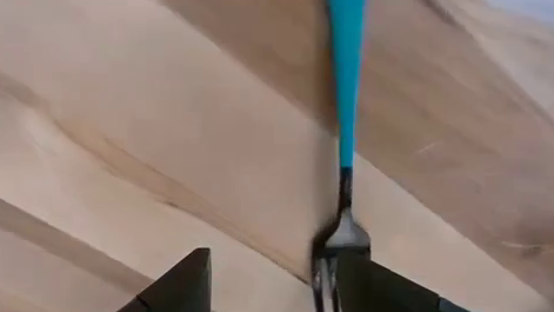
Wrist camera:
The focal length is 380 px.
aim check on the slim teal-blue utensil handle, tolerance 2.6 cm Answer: no
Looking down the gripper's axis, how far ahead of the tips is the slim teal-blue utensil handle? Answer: Still 2.1 cm.
